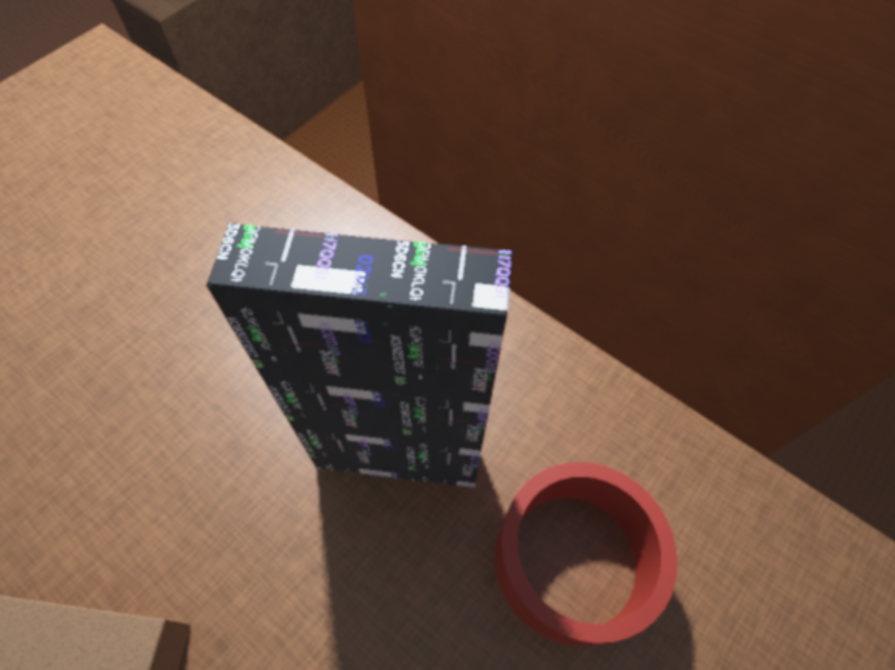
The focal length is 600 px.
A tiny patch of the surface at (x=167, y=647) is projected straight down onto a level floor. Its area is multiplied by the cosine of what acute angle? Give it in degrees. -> 90 deg
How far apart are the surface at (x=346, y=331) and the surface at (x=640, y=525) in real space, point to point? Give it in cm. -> 22 cm
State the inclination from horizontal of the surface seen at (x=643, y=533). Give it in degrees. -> 90 deg
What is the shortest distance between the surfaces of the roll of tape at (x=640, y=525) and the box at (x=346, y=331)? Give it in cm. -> 3 cm
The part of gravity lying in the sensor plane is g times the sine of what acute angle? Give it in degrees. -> 30 deg
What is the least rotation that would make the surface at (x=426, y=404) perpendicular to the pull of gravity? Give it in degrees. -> 90 deg
